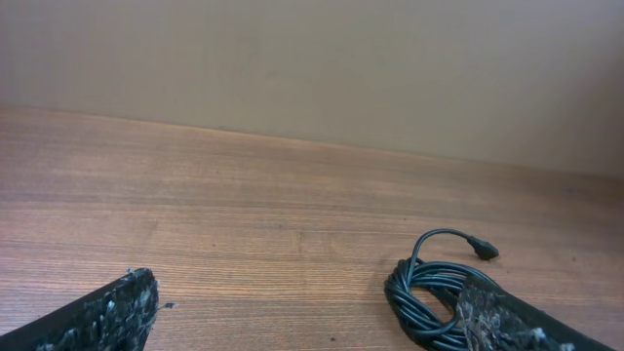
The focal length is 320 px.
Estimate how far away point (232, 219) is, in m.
0.385
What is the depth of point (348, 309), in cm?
30.4
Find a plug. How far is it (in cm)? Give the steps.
Location: (486, 252)
Opposite edges: (470, 235), (492, 258)
Size in pixels = sqrt((492 - 470)^2 + (258 - 235)^2) = 32 px
Real size: about 3.9 cm
Depth = focal length * real size / size in pixels = 320 * 3.9 / 32 = 39.0 cm
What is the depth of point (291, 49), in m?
0.547
